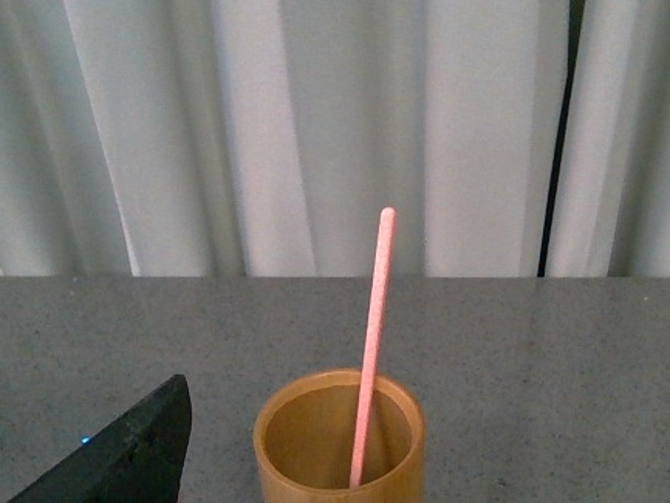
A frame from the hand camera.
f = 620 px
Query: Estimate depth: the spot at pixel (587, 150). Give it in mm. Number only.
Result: 576
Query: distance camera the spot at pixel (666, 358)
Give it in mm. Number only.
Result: 524
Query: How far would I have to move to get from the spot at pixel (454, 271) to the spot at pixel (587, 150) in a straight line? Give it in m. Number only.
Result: 0.187
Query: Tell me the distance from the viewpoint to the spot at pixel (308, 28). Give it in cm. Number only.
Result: 53.2
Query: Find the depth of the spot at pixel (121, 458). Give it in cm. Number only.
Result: 8.1
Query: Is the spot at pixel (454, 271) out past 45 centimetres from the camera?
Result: yes
